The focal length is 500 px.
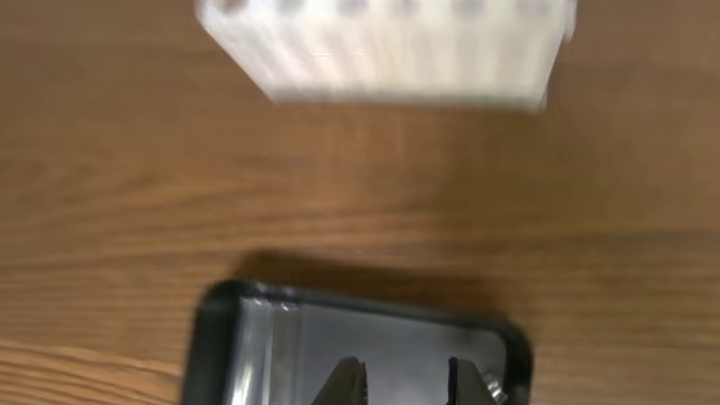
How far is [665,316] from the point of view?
0.269 meters

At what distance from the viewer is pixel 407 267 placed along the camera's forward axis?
306 mm

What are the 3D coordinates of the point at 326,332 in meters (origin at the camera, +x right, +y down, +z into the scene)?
(-0.020, 0.079, 0.305)

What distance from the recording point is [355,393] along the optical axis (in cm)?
8.0

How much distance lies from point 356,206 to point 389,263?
4.2 cm

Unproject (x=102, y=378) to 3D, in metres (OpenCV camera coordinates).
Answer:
(-0.165, 0.114, 0.332)

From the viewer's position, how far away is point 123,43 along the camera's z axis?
384mm

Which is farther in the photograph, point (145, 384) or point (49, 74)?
point (49, 74)

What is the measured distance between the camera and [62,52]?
39.3 centimetres

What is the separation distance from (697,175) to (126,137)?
0.372m

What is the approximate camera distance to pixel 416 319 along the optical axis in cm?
29.5

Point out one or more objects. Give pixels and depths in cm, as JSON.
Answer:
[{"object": "black tray", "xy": [378, 307], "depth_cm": 29.9}]

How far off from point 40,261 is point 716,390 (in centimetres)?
43.2

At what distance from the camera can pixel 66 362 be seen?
0.339 metres

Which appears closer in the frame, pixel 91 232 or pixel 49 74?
pixel 91 232

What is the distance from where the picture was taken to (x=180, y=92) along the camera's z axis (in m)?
0.366

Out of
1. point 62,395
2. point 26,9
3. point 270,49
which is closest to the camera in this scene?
point 270,49

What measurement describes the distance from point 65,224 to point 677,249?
1.298 ft
